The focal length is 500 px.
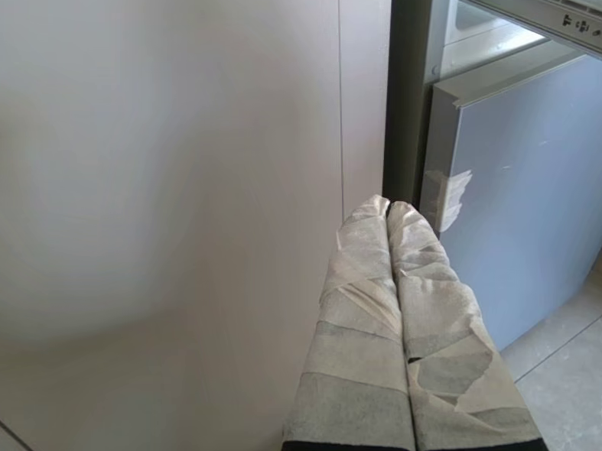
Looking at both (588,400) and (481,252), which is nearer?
(481,252)

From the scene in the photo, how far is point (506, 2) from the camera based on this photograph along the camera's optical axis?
1.736 ft

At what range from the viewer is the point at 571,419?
103.2cm

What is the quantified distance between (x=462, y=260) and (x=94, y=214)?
51.5 cm

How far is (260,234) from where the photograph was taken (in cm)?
58.9

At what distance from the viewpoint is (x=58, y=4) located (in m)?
0.354

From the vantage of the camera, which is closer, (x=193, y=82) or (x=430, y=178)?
(x=193, y=82)

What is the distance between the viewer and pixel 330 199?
0.632 m

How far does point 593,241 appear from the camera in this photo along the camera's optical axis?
1.066 meters

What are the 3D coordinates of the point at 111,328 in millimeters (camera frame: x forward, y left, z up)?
(536, 198, -108)

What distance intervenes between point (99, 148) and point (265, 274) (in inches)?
10.67

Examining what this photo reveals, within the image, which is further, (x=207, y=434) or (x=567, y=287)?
(x=567, y=287)

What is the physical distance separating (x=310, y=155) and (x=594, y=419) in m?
0.930

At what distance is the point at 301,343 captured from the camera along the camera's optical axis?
2.559 ft

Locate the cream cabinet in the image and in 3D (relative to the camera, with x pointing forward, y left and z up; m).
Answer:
(81, 193), at (0.436, 0.183, 0.027)

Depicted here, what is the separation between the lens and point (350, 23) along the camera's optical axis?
0.503 m

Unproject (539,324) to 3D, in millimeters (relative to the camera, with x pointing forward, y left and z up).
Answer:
(1206, -599, -248)
